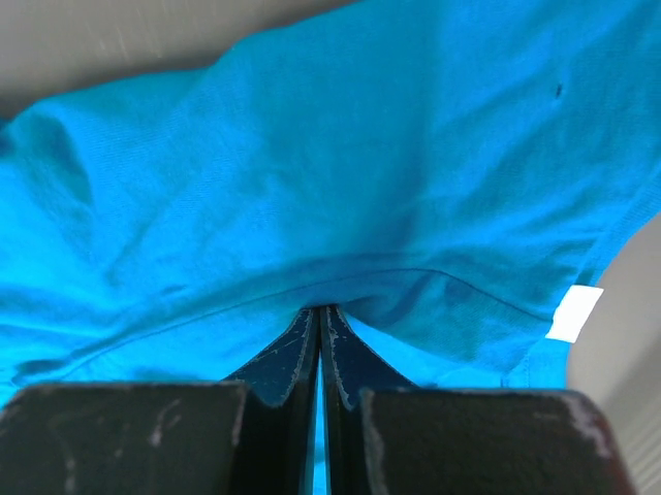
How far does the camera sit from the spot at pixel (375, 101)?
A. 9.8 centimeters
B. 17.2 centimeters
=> A
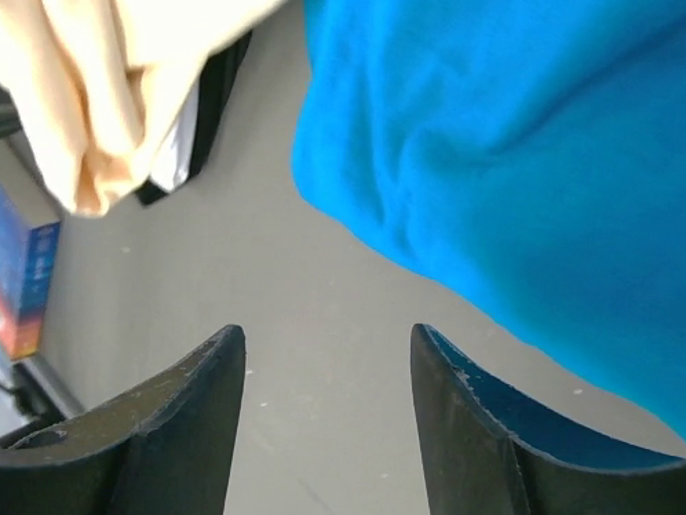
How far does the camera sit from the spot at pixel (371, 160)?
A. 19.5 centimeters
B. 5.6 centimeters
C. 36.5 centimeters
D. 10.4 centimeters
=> A
